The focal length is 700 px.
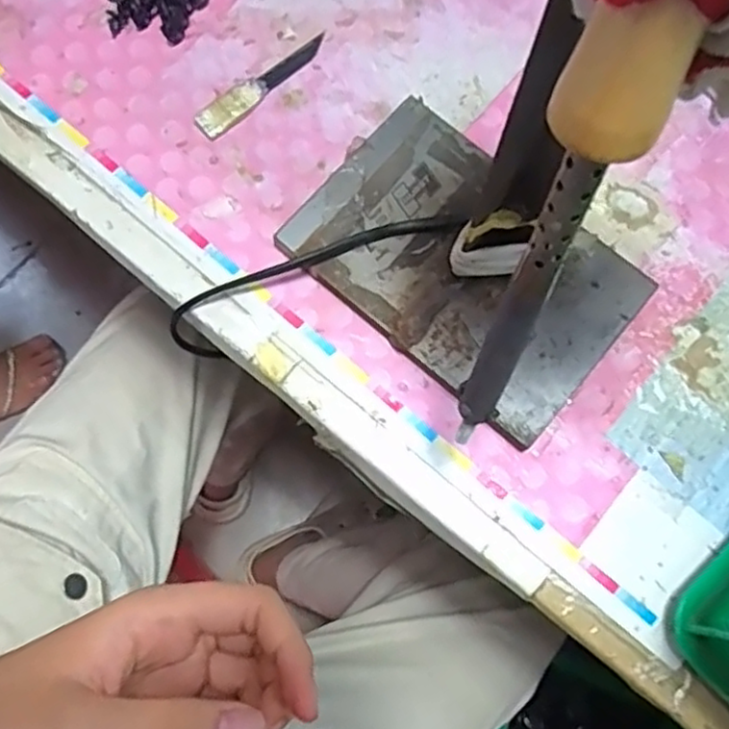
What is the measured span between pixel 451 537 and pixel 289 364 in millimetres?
105

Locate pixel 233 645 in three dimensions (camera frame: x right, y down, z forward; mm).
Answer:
(-45, 96, 238)

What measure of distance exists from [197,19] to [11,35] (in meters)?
0.09

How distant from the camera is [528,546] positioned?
29.9cm

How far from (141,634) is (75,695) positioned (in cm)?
2.5

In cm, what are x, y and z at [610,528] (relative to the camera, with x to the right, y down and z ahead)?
(10.7, 7.1, 30.2)

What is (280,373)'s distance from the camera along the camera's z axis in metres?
0.32

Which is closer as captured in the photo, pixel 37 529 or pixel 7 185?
pixel 37 529

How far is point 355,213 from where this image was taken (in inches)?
12.76

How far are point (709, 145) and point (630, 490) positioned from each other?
7.19 inches

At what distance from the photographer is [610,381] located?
12.58 inches

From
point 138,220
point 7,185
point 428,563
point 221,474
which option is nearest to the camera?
point 138,220

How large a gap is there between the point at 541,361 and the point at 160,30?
25.3 cm

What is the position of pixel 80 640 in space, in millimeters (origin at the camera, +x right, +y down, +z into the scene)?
(-88, 85, 215)

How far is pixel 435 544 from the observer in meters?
0.63

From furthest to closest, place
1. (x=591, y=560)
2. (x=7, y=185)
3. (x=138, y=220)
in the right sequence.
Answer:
(x=7, y=185) > (x=138, y=220) > (x=591, y=560)

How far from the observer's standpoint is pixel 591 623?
29.3 centimetres

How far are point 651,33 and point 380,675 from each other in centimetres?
47.9

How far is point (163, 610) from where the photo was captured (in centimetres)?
22.1

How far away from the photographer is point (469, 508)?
0.30 m

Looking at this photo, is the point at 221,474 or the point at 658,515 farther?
the point at 221,474

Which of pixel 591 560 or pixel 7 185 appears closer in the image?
pixel 591 560

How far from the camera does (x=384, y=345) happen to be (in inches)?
12.71
